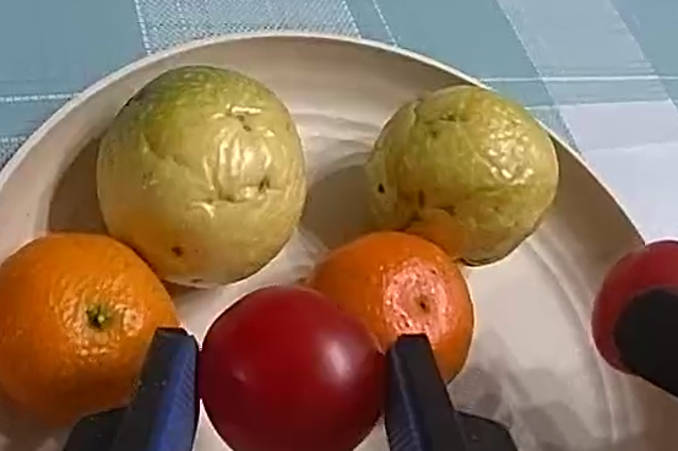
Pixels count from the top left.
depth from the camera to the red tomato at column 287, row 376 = 11 centimetres
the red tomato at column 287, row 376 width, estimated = 3 centimetres
